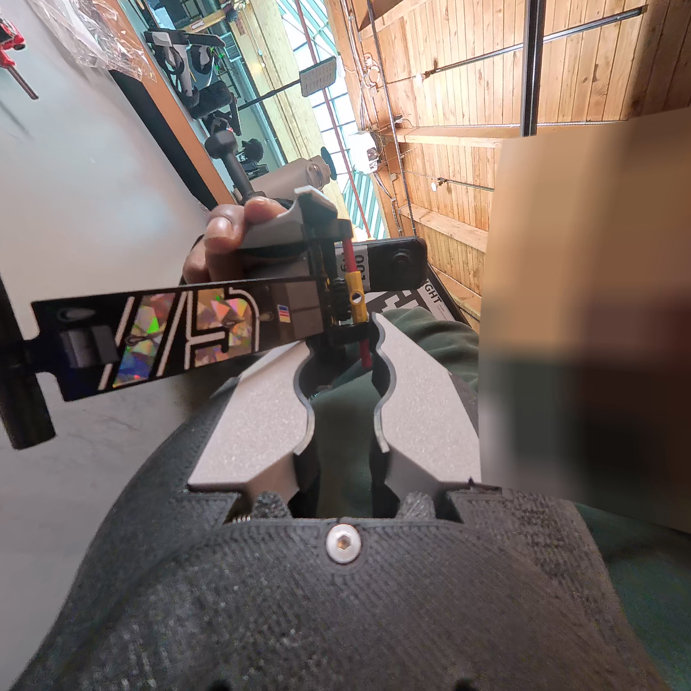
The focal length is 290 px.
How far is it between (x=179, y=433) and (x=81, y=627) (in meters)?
0.037

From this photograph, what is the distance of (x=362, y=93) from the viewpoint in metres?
4.506

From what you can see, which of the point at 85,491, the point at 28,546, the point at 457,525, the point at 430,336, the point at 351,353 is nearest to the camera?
the point at 457,525

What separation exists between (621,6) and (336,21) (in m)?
3.729

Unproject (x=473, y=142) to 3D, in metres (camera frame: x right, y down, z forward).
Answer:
(1.413, -2.238, 3.194)

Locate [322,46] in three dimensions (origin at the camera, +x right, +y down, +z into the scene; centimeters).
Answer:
(-37.1, -478.0, 463.7)

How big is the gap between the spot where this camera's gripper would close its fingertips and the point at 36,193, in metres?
0.185

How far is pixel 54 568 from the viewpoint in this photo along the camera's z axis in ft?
0.285

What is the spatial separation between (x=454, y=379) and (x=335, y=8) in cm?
596.7

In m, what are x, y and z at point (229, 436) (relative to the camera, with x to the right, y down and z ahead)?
(-0.030, 0.023, 0.074)

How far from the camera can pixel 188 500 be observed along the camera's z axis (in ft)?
0.198

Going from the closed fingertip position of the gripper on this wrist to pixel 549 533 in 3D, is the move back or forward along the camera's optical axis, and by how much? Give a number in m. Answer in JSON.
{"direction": "back", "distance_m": 0.097}

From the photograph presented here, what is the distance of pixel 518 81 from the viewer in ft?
8.871

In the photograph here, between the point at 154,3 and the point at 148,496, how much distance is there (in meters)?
6.598

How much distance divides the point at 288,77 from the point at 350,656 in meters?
6.256

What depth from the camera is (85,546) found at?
0.098m

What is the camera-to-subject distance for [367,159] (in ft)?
16.166

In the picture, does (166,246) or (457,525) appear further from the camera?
(166,246)

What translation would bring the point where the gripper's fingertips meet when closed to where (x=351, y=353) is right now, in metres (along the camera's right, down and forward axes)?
(0.008, 0.026, 0.271)

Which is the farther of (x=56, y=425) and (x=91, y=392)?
(x=56, y=425)

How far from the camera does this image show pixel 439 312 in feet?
2.591

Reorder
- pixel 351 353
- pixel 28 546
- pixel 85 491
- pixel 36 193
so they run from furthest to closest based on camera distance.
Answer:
pixel 351 353 → pixel 36 193 → pixel 85 491 → pixel 28 546

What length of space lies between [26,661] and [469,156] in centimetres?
460.9

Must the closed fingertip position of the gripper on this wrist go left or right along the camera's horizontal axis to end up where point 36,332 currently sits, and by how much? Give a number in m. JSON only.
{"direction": "left", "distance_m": 0.128}

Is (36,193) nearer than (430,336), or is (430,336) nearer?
(36,193)

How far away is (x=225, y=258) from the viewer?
152mm

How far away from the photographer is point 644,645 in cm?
16.1
